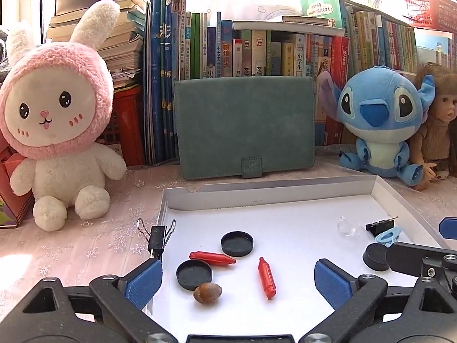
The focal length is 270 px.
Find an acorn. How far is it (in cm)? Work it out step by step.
Position in the image: (207, 293)
Endpoints: (198, 286), (218, 300)
Apparent size = sqrt((218 - 198)^2 + (300 - 286)^2) = 24 px
Actual size ≈ 2.0 cm
Distance from the camera = focal length * actual size / apparent size = 270 * 2.0 / 24 = 22.5 cm
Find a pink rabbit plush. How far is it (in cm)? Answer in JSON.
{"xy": [57, 119], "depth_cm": 25.2}
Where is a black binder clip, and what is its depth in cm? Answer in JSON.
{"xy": [158, 237], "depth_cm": 24.5}
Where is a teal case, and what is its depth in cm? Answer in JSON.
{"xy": [244, 127], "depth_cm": 39.2}
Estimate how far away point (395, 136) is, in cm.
37.1
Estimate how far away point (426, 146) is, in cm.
42.2
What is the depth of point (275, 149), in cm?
41.2
